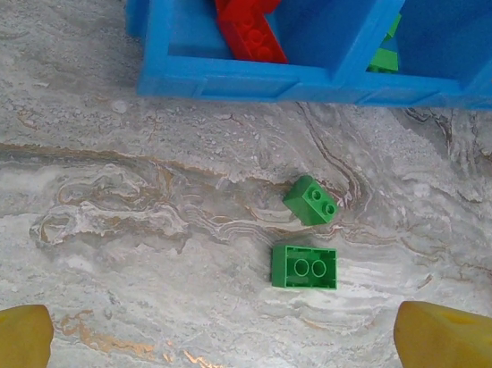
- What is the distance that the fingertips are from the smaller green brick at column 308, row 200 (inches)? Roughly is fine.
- 8 inches in a straight line.
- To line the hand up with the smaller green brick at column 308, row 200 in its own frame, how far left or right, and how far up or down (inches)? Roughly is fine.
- The gripper should go 3 inches right and 2 inches down.
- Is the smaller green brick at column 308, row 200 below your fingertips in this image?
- No.
